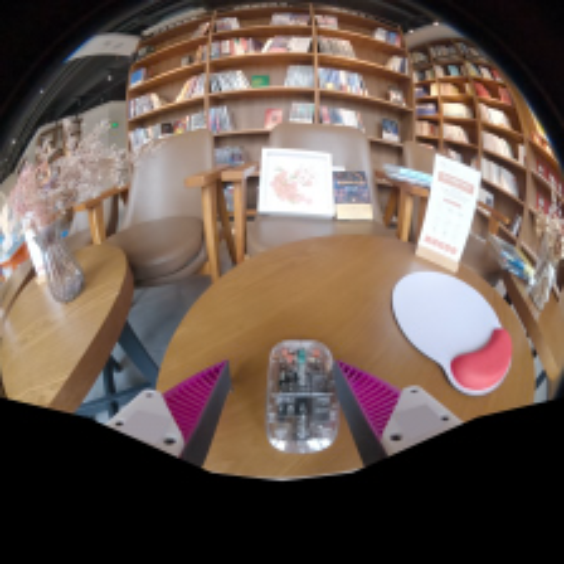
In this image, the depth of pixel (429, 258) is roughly 0.386 metres.
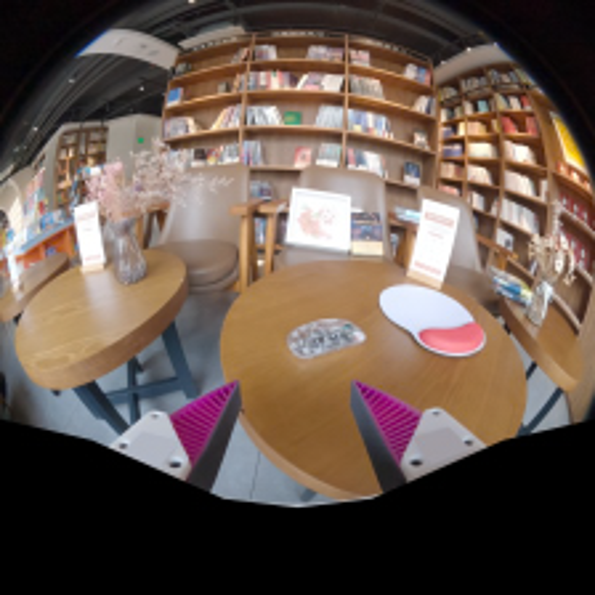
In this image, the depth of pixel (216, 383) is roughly 0.870 metres.
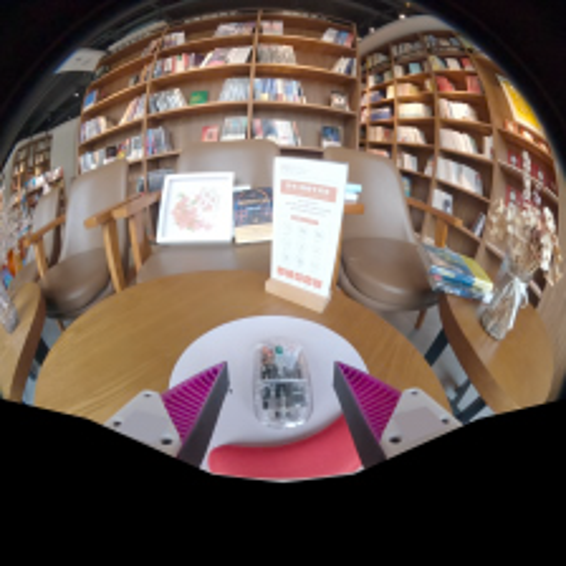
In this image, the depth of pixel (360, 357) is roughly 0.262 metres.
